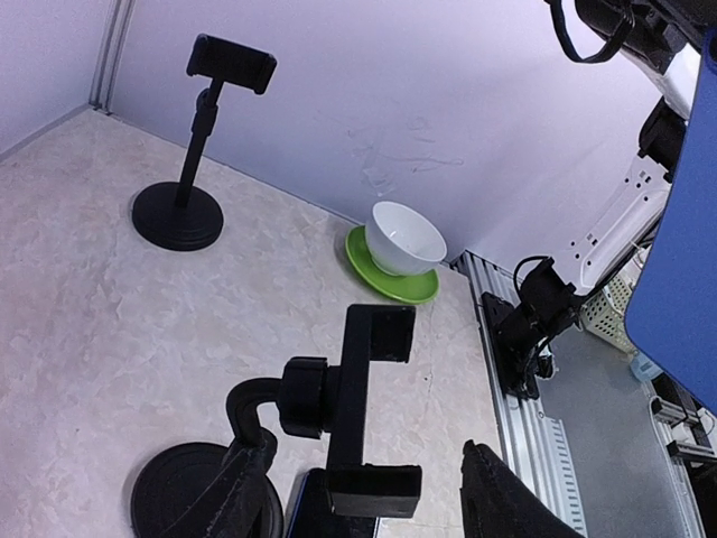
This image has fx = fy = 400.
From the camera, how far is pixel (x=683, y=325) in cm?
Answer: 9.9
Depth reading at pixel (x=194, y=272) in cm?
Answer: 39.2
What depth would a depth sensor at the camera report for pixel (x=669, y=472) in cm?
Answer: 53.0
